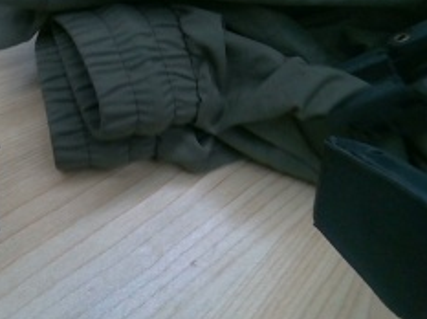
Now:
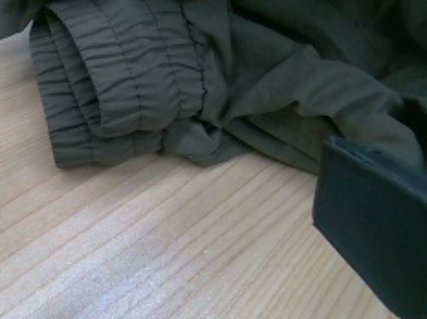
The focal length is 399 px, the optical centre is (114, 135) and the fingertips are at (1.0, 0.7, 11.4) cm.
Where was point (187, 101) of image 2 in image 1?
[182, 108]
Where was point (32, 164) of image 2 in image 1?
[30, 176]
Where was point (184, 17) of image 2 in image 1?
[180, 30]
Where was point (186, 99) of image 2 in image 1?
[181, 106]
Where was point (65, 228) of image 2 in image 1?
[62, 239]
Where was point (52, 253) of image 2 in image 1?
[49, 264]
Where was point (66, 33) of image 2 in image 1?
[70, 43]
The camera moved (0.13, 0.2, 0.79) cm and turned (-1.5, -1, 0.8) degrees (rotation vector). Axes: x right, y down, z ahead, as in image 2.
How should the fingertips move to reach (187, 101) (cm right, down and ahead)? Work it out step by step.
In image 1: (182, 108)
Lens distortion: small
Without the rotation = (182, 108) rotated by (1.5, 1, -0.8) degrees = (189, 96)
Shift in y = 96 - 101 = -5 px, too small to triangulate
Depth by eye: about 16.8 cm
Right of the camera = (x - centre x) * depth / focal length = (187 - 114) * 16.8 / 399 = 3.1 cm
Down from the camera = (y - centre y) * depth / focal length = (101 - 135) * 16.8 / 399 = -1.4 cm
Offset = (right, down, depth) - fingertips = (3.1, -1.4, 16.8) - (1.0, 0.7, 11.4) = (2.1, -2.1, 5.4) cm
Between the fingers? no
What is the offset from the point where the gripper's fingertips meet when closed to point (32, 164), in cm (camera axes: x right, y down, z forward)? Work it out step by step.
In image 1: (30, 176)
Lens distortion: small
Without the rotation = (30, 176) rotated by (1.5, 1, -0.8) degrees = (38, 166)
Shift in x = 38 - 32 = 6 px, too small to triangulate
Depth by eye: about 18.3 cm
Right of the camera = (x - centre x) * depth / focal length = (32 - 114) * 18.3 / 399 = -3.8 cm
Down from the camera = (y - centre y) * depth / focal length = (164 - 135) * 18.3 / 399 = 1.3 cm
Offset = (right, down, depth) - fingertips = (-3.8, 1.3, 18.3) - (1.0, 0.7, 11.4) = (-4.8, 0.6, 6.9) cm
Between the fingers? no
